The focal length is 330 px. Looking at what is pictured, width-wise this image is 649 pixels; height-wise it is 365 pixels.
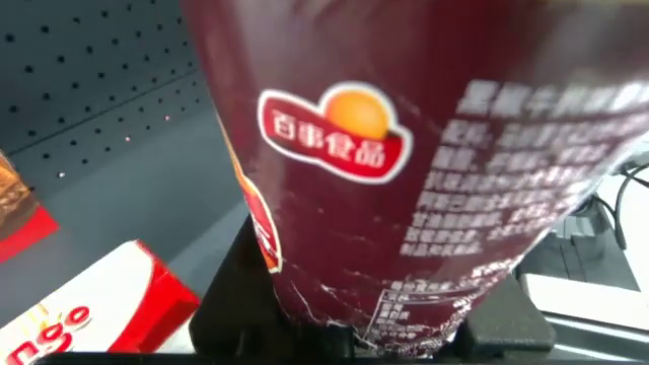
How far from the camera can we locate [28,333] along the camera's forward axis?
20.2 cm

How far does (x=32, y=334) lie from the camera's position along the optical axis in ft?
0.664

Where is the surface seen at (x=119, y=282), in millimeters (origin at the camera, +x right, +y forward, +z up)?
(-147, 233, -68)

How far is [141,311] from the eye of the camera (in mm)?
220

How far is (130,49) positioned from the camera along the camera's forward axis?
1.055ft

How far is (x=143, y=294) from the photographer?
9.02 inches

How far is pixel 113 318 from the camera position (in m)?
0.216

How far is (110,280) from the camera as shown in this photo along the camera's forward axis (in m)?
0.233

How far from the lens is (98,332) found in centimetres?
20.9

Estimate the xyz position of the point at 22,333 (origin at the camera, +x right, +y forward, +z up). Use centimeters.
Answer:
(-18.8, 20.2, -9.0)

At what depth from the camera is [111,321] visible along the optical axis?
214 mm
